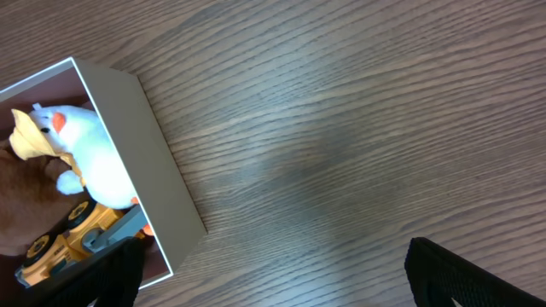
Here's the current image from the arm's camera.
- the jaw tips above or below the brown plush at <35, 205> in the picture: below
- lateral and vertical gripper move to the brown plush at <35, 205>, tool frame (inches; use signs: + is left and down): 8.6, 3.1
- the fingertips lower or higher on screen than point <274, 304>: higher
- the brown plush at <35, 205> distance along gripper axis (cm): 13.6
